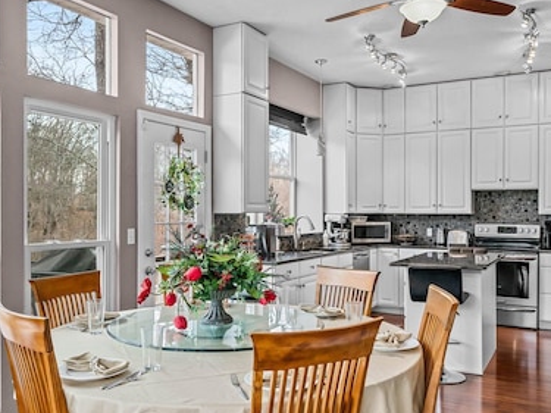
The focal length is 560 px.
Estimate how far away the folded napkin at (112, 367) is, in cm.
190.8
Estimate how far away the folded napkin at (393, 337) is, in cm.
225.7
